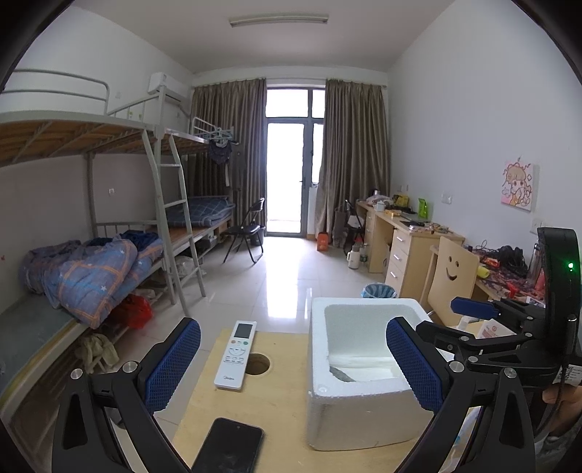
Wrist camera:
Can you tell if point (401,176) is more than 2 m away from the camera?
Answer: Yes
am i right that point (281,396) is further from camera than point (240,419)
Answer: Yes
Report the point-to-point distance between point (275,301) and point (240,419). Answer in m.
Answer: 1.67
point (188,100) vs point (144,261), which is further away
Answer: point (188,100)
